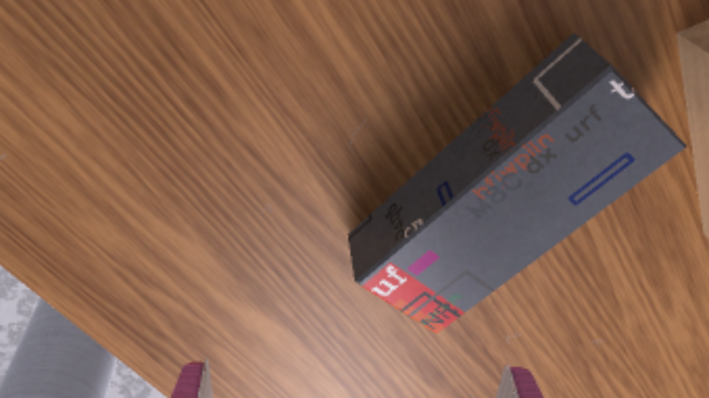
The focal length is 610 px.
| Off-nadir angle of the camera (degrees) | 37 degrees |
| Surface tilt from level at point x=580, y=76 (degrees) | 89 degrees |
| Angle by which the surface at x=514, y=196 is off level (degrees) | 0 degrees |
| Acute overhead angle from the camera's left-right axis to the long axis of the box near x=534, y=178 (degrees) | 46 degrees |
